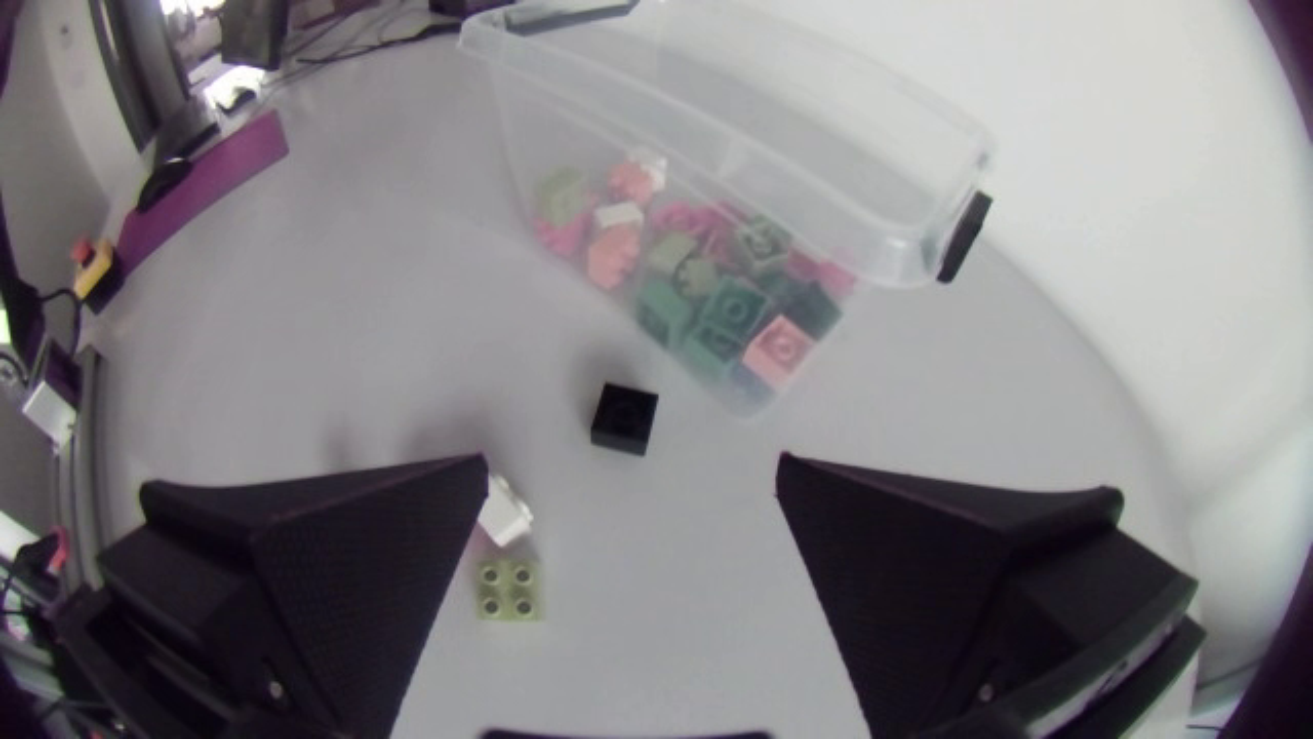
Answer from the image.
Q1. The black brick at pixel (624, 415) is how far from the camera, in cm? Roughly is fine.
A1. 26

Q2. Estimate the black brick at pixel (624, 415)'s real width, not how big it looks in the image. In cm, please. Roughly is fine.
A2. 3

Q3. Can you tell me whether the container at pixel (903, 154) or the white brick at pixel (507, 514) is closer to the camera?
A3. white brick

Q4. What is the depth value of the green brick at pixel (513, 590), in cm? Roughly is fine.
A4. 20

